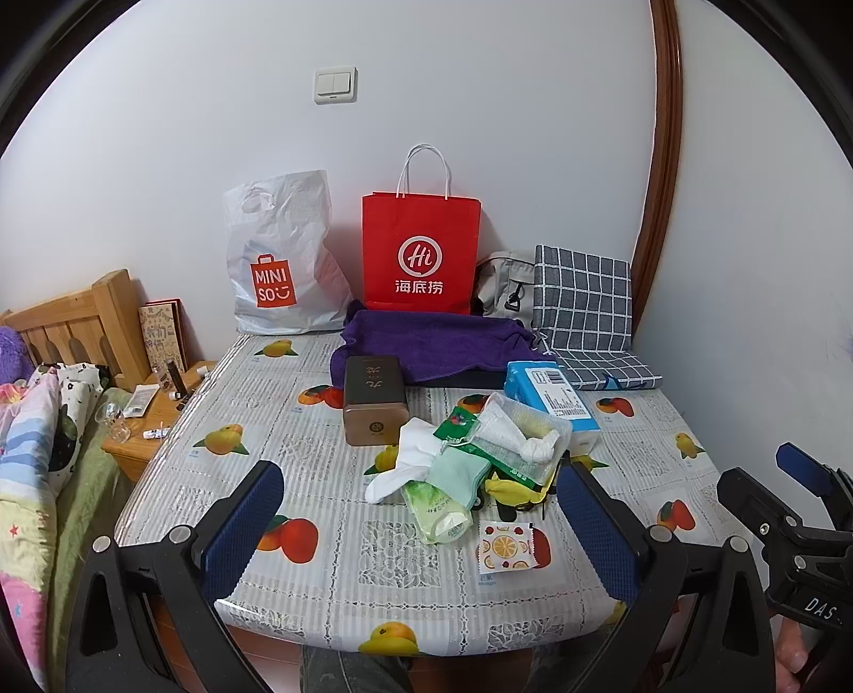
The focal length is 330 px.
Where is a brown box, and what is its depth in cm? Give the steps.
Position in the image: (374, 391)
Endpoints: (344, 401), (405, 400)
Span in the image = √((405 − 344)² + (401 − 400)²) = 61 px
Real span ≈ 7.5 cm
Depth = focal length × real span ÷ span in the image = 330 × 7.5 ÷ 61 = 40.6 cm
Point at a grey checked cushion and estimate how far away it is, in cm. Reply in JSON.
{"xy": [581, 294], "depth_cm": 61.6}
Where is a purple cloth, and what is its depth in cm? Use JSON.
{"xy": [433, 345], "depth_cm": 63.1}
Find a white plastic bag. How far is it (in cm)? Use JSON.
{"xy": [288, 282], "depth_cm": 54.7}
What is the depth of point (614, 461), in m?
0.405
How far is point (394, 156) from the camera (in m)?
0.589
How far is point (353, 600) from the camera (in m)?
0.246
